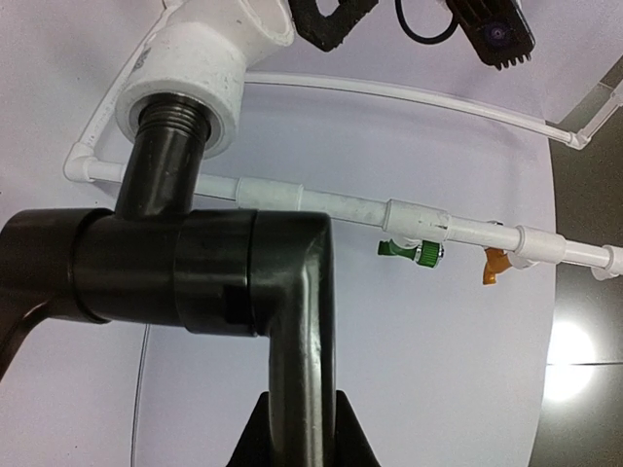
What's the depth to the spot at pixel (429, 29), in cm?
Around 60.0 centimetres.
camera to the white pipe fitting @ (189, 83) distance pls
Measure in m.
Around 0.074 metres.
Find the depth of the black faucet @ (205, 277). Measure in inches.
Around 2.3 inches.
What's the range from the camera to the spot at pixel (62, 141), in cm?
Around 35.0 centimetres.
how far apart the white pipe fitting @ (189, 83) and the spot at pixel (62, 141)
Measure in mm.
Around 409 millimetres.
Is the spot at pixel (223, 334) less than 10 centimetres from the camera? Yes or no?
Yes.
